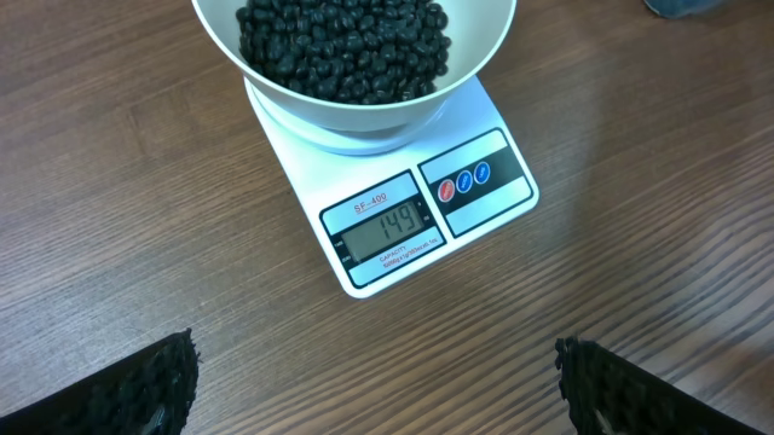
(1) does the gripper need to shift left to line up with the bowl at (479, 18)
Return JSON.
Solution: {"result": false}
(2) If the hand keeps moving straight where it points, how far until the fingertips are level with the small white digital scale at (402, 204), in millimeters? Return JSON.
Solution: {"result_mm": 164}
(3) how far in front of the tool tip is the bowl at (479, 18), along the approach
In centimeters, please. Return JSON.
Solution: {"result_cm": 19.1}
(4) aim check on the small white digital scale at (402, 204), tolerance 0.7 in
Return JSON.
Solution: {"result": false}
